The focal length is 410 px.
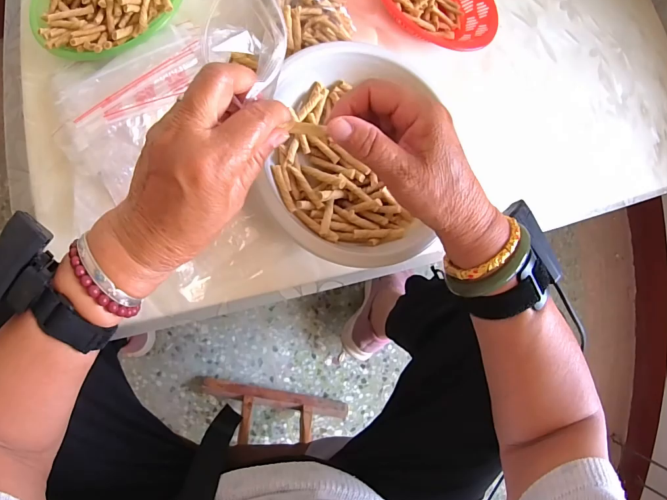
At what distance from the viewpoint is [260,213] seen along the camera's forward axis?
36.8 cm

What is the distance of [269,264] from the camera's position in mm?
373

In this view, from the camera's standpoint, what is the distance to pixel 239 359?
0.78 metres

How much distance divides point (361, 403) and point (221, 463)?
55.1 centimetres

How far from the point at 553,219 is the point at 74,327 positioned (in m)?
0.53

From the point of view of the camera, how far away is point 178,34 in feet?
1.09

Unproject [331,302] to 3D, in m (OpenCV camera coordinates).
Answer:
(-0.003, 0.109, 0.843)

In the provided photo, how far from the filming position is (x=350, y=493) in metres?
0.34

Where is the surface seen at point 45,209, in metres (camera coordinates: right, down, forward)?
(-0.272, -0.043, 0.315)

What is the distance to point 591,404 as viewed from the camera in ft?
0.88

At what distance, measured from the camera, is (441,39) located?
0.39m

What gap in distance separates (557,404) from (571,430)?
0.098 ft

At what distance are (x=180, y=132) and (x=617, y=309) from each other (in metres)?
1.48

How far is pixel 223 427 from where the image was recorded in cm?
44.8

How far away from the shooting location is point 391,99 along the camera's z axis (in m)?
0.24

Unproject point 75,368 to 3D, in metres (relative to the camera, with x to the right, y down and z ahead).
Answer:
(-0.173, 0.082, 0.227)

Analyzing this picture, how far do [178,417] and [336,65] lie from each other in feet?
2.41
